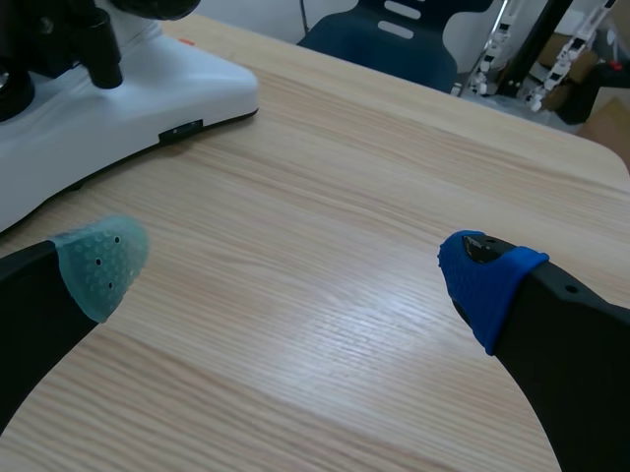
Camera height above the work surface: 0.263 m
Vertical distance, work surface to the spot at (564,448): 0.186 m
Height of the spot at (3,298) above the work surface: 0.189 m
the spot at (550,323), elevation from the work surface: 0.197 m
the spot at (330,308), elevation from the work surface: 0.000 m
